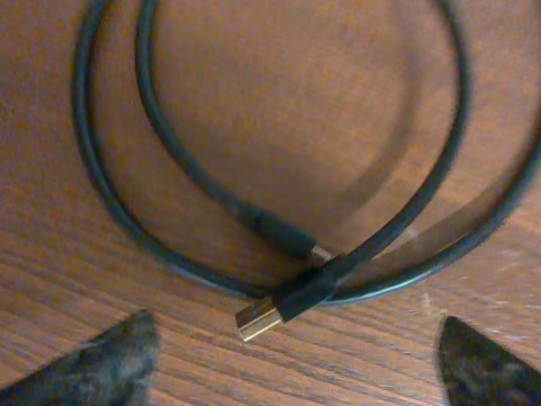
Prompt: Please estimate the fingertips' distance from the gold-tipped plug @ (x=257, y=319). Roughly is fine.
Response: The gold-tipped plug @ (x=257, y=319) lies roughly 1in from the fingertips.

